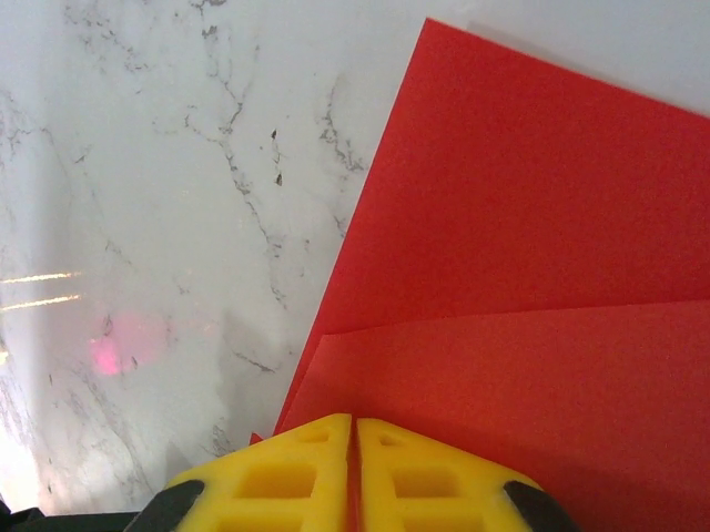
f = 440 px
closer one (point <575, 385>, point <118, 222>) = point <575, 385>
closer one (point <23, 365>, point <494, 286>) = point <494, 286>
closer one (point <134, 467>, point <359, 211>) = point <359, 211>
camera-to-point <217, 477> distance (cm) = 6.5
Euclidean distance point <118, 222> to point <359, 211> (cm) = 12.2
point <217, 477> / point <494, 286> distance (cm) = 5.0
